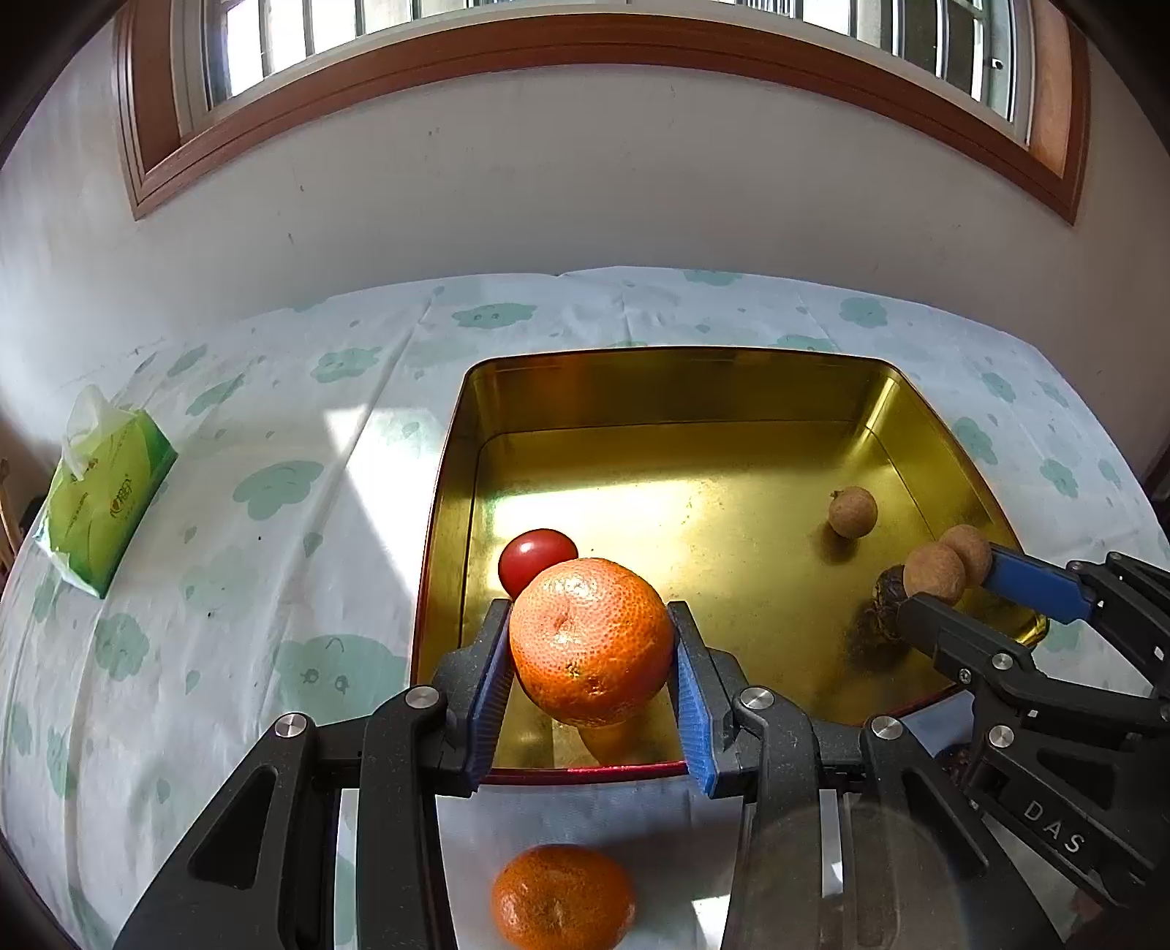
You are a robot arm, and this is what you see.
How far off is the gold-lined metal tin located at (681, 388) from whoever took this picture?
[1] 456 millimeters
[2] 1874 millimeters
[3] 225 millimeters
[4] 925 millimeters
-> 3
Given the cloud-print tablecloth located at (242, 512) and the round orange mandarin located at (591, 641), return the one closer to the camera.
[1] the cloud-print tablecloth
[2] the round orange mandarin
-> 2
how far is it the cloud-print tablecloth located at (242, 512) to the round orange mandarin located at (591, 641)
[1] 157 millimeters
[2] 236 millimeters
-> 2
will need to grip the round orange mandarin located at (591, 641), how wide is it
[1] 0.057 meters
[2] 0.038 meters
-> 2
